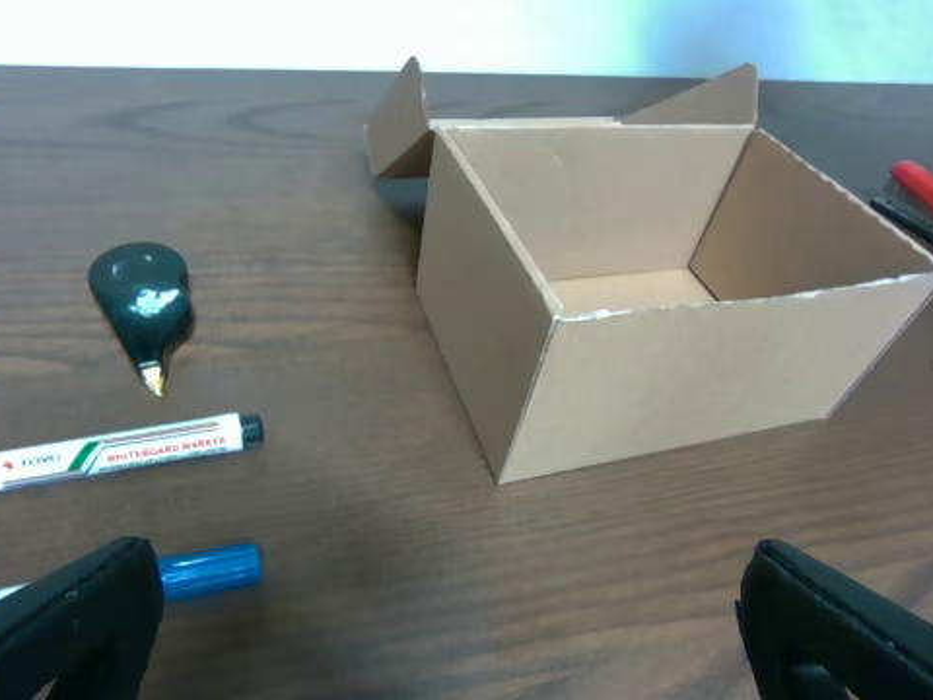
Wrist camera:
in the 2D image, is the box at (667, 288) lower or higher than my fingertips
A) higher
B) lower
A
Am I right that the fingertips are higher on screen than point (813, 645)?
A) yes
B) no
A
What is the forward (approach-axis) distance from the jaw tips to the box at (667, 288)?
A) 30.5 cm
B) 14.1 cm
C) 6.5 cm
A
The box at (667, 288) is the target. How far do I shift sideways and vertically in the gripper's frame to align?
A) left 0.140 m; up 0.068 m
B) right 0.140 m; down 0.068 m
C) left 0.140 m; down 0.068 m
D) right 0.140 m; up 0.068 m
B
